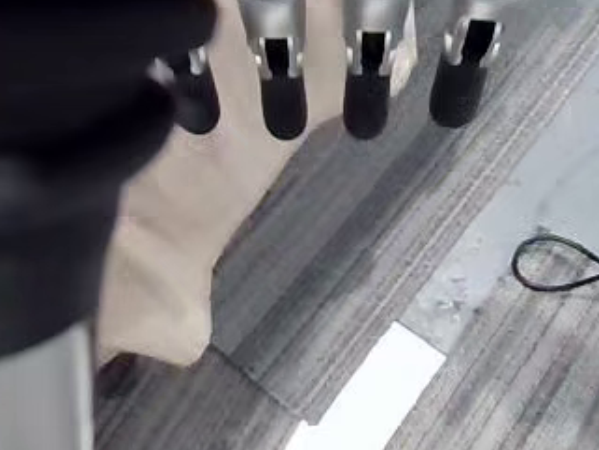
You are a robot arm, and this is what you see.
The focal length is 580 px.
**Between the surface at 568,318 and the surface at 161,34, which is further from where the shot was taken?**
The surface at 568,318

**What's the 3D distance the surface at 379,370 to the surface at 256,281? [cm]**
16.4 cm

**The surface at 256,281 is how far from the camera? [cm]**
64.1 cm

